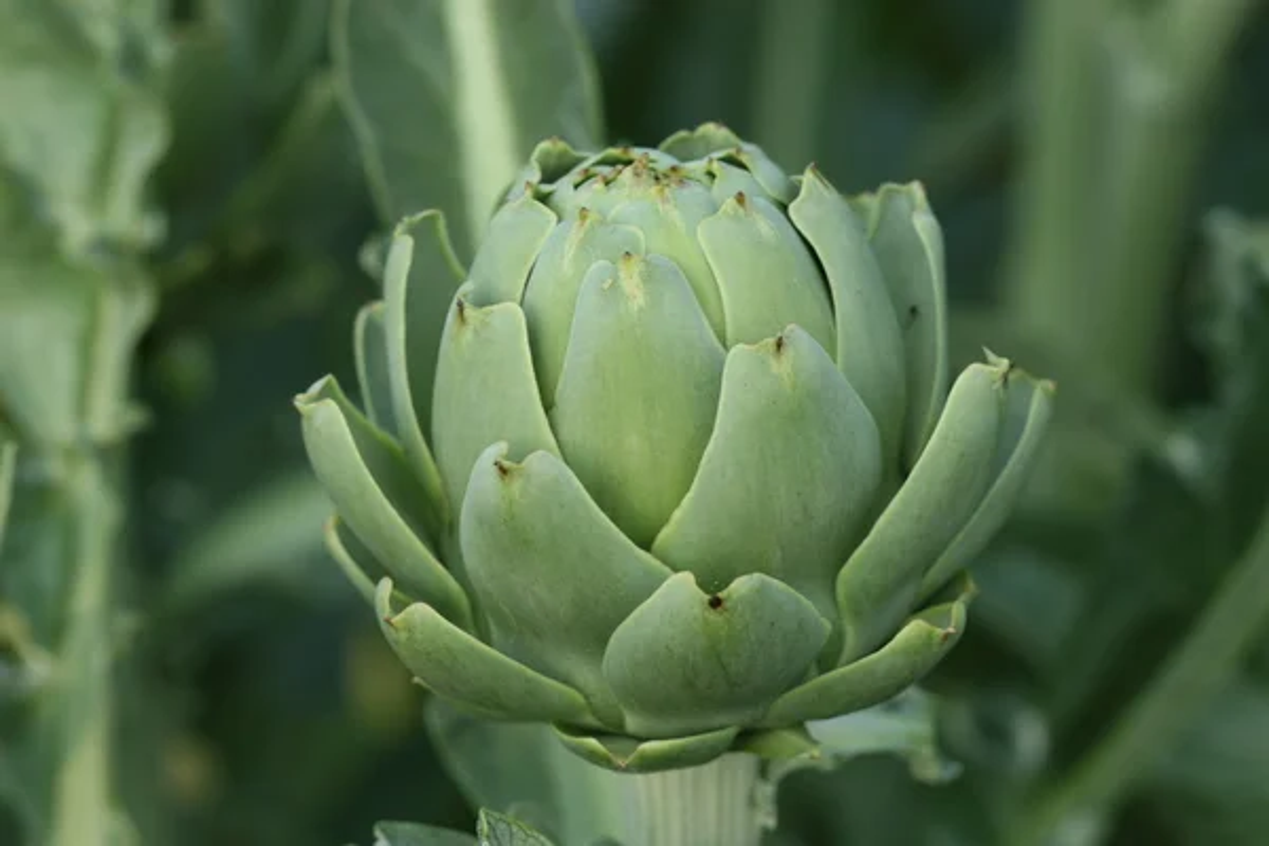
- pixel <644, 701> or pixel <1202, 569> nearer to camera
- Weighing pixel <644, 701> against pixel <1202, 569> for camera distance, the nearer is pixel <644, 701>.
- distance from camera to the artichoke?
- Measured from the camera, the artichoke is 39.3 cm away.
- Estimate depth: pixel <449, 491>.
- The distance between the lens and pixel <449, 491> is 41.1 cm.
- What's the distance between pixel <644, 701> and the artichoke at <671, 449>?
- Going straight from pixel <644, 701> to the artichoke at <671, 449> covers 3.5 cm.
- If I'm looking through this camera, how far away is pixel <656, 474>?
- Pixel <656, 474> lies at roughly 39.4 cm from the camera.
